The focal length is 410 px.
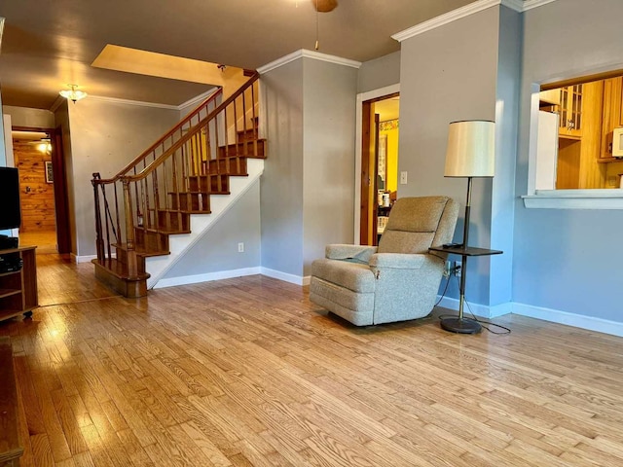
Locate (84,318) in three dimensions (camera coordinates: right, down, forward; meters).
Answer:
(-1.87, 0.70, 3.39)

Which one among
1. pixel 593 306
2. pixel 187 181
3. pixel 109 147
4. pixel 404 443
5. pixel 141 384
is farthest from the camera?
pixel 109 147

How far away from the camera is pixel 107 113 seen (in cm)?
637

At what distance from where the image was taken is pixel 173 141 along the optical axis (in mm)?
6570

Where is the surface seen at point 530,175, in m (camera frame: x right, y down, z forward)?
(1.74, -0.46, 3.29)

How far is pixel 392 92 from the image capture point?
435cm

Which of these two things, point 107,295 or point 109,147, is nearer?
point 107,295

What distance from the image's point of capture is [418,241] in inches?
128

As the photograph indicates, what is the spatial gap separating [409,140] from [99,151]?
4885 mm

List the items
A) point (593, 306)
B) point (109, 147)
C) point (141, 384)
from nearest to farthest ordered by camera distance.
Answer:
point (141, 384) < point (593, 306) < point (109, 147)

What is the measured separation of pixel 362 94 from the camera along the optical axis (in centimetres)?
473

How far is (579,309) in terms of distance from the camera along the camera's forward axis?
121 inches

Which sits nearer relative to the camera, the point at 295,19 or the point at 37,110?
the point at 295,19

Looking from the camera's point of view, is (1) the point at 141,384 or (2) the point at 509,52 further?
(2) the point at 509,52

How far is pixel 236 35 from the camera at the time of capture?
151 inches

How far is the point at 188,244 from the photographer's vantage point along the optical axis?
4.49 meters

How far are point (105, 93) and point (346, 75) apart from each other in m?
3.71

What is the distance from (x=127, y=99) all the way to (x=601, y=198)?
250 inches

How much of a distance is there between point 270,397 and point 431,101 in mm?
2796

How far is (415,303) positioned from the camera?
310 centimetres

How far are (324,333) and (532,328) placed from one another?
1.55m

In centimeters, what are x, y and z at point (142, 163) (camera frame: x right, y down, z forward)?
(-272, -112, 665)

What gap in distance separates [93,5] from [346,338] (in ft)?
10.4
